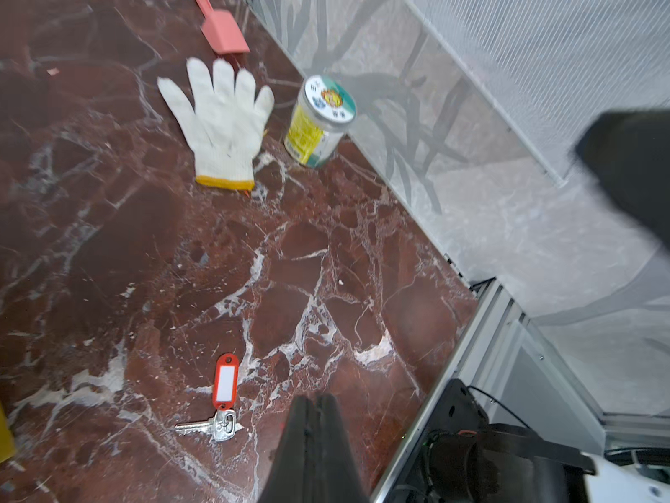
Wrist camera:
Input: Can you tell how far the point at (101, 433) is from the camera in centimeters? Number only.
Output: 21.9
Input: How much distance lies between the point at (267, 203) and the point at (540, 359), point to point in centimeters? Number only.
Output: 51.8
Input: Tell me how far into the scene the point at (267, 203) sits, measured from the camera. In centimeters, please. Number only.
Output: 37.8
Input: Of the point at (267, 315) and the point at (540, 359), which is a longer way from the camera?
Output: point at (540, 359)
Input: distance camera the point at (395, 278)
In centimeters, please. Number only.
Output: 43.5
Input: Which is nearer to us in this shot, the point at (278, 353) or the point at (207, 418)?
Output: point at (207, 418)
